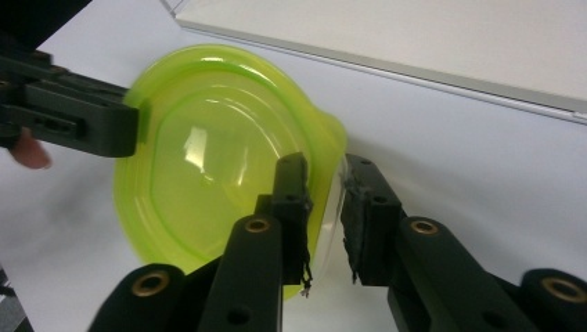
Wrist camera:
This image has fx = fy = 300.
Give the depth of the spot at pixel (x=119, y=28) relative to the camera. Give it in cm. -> approximately 36.5 cm
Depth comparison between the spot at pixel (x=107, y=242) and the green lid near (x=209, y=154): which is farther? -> the spot at pixel (x=107, y=242)
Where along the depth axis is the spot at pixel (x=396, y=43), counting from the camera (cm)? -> approximately 19.5 cm
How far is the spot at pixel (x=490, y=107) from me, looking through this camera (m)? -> approximately 0.170 m
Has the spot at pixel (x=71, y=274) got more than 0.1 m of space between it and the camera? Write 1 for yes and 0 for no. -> 1
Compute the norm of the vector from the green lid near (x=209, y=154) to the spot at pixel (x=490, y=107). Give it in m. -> approximately 0.156 m
